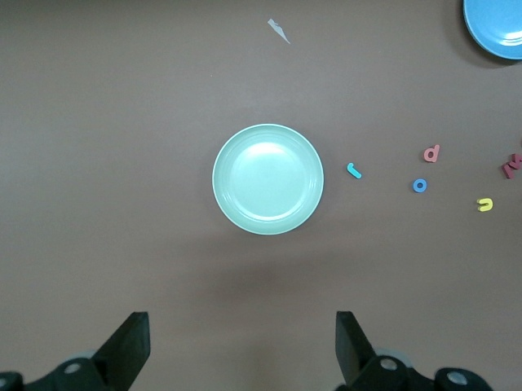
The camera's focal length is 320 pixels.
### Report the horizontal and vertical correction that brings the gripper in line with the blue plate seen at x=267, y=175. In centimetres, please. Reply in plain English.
To point right at the blue plate seen at x=267, y=175, I need to shift 1.6 cm right and 6.9 cm up.

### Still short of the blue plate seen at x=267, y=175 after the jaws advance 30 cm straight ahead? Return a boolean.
true

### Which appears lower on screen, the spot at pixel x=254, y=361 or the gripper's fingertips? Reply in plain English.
In the picture, the spot at pixel x=254, y=361 appears lower than the gripper's fingertips.

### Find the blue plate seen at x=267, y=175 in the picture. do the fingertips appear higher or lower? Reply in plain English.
The fingertips are lower in the picture.

